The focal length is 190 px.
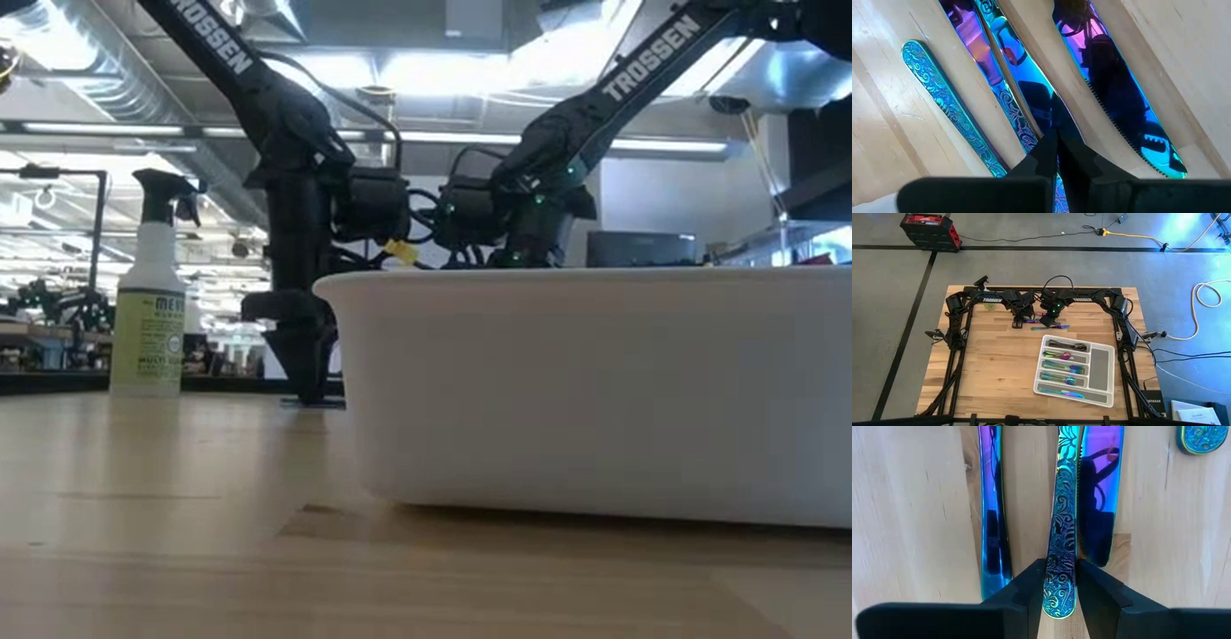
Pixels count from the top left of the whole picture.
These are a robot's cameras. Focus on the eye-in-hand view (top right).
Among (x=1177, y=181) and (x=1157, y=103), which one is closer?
(x=1177, y=181)

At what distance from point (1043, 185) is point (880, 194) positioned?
0.184 metres

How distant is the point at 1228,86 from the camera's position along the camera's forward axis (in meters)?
0.077

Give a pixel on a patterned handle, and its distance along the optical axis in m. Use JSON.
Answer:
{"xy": [1010, 101], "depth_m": 0.104}

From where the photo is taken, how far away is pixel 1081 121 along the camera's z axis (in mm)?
97

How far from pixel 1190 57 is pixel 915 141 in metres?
0.163

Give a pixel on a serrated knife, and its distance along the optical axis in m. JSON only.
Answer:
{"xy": [1119, 101], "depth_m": 0.087}

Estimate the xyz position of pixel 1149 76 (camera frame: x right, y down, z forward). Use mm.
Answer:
(48, -13, 84)

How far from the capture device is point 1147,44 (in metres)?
0.082

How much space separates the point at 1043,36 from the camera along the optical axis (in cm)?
9.4

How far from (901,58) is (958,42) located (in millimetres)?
43

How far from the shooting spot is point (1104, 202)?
50mm

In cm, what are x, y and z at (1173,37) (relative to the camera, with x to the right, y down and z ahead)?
(5.5, -2.8, 7.9)

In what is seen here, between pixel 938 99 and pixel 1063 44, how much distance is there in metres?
0.080

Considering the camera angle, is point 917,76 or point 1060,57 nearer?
point 1060,57

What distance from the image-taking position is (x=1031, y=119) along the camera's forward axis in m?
0.103

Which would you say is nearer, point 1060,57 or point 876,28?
point 1060,57

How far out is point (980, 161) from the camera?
4.70 inches

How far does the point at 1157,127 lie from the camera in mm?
85
